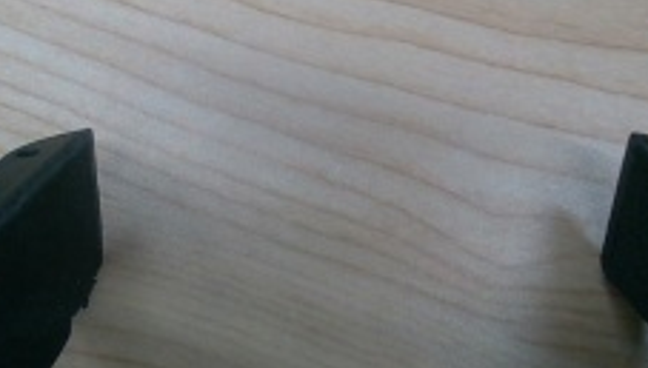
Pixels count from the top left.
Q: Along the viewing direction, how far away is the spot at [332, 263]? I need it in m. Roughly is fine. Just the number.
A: 0.11
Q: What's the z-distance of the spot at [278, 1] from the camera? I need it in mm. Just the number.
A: 124
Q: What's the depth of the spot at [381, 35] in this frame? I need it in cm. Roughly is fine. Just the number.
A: 12
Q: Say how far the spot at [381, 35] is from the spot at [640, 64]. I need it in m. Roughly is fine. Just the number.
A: 0.05
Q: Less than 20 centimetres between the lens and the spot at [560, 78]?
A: Yep
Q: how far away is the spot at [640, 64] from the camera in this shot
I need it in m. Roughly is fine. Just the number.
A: 0.12
